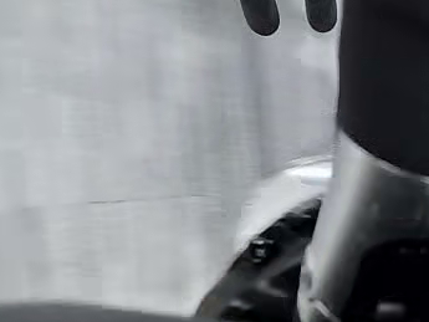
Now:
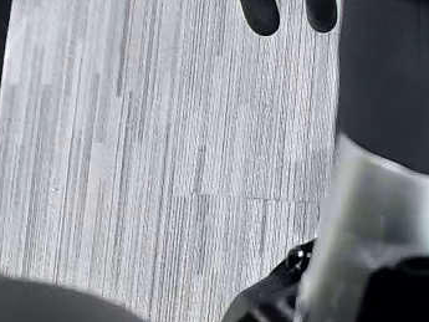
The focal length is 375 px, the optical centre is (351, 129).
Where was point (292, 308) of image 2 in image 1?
on the gripper
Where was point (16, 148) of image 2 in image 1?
out of view
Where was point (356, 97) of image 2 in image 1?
on the gripper
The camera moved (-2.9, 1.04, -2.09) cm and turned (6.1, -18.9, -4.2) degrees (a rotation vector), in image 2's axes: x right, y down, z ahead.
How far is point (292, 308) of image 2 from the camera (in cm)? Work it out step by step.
Same point in image 1: it moves with the camera, so can't triangulate
Depth ≈ 8.2 cm
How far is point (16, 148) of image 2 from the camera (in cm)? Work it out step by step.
Same point in image 1: out of view, so can't triangulate
Depth ≈ 91.9 cm
